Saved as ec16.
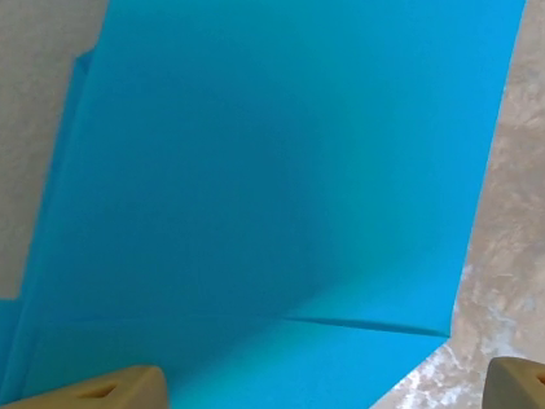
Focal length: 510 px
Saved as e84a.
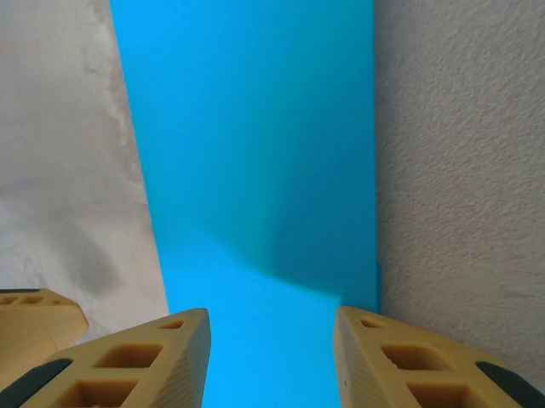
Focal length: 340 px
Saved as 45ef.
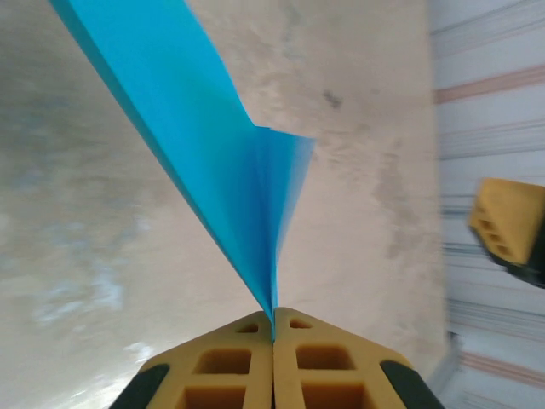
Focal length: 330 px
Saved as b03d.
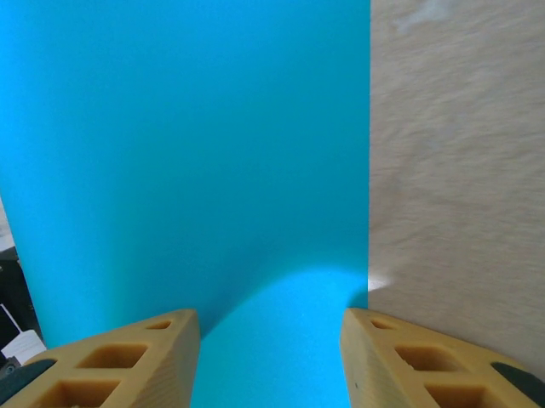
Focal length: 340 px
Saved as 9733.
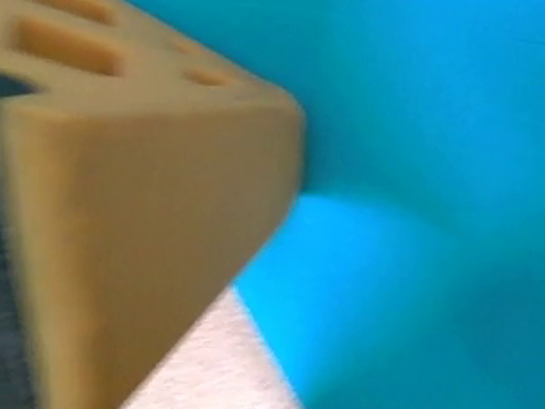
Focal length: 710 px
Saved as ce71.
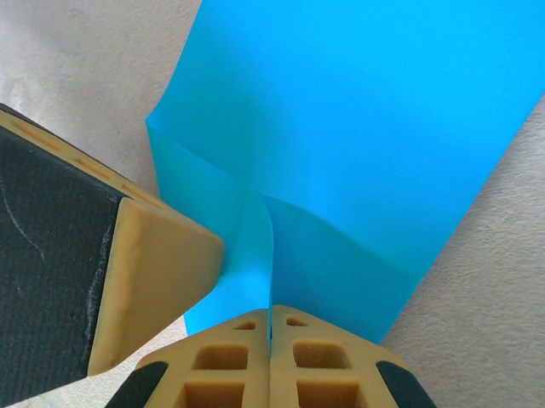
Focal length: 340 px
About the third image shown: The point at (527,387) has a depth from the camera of 0.606 metres.
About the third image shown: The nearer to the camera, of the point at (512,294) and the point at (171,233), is the point at (171,233).
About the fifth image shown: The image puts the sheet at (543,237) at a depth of 0.070 metres.
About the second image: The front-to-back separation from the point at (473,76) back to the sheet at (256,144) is 0.036 metres.
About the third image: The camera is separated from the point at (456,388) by 0.644 metres.
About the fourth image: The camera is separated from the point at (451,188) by 0.065 metres.
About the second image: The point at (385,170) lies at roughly 0.083 metres from the camera.
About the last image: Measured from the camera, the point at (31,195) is 0.054 metres away.
